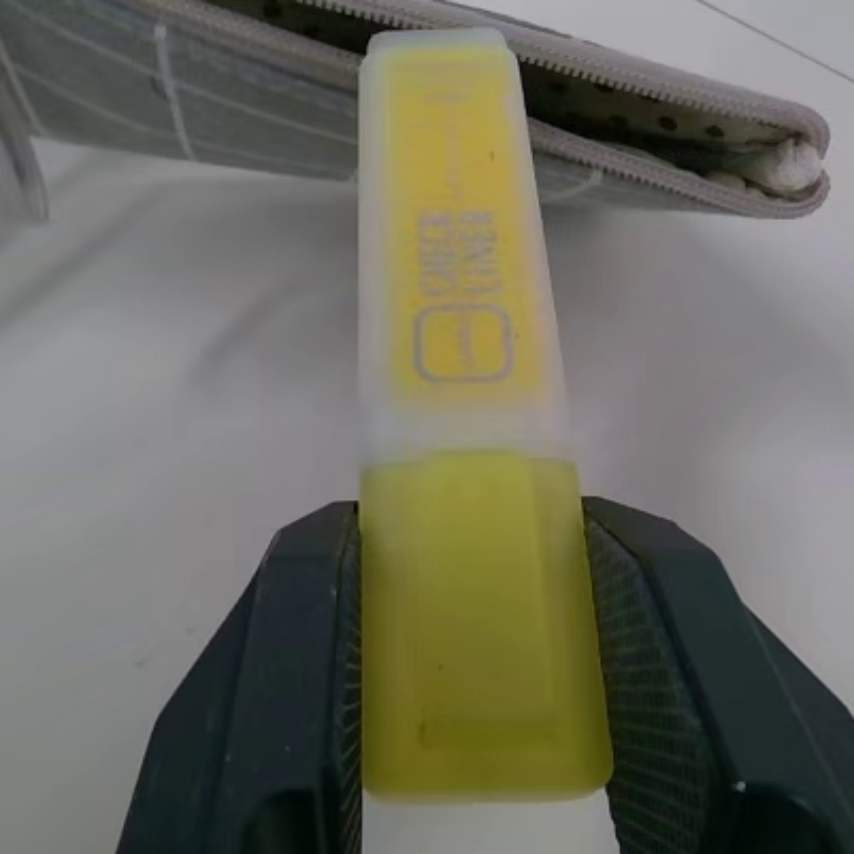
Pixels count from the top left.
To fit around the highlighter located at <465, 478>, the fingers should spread 0.9in.
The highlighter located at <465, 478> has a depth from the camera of 3.5in.
